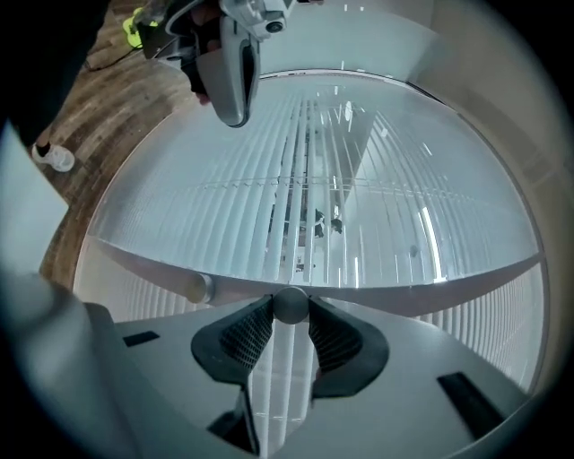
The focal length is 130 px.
Seen from the camera, which is farther off, the small round knob near (x=291, y=301) or the spot at (x=261, y=161)? Reply in plain English. The spot at (x=261, y=161), by depth.
Seen from the camera, which is farther off, the spot at (x=272, y=188) or the spot at (x=274, y=248)? Reply in plain English. The spot at (x=272, y=188), by depth.
Seen from the camera, which is farther off, the spot at (x=359, y=298) or the spot at (x=245, y=234)? Reply in plain English. The spot at (x=245, y=234), by depth.
Seen from the camera, which is farther off, the spot at (x=383, y=291) or the spot at (x=349, y=216)? Reply in plain English. The spot at (x=349, y=216), by depth.
I want to know how far the small round knob near (x=291, y=301) is from the spot at (x=261, y=161). (in metres) Reply in plain English. That's roughly 0.248 m.
Between the spot at (x=274, y=248) and the spot at (x=349, y=216), what's the distance in metres? Reply in plain English. Roughly 0.114 m.
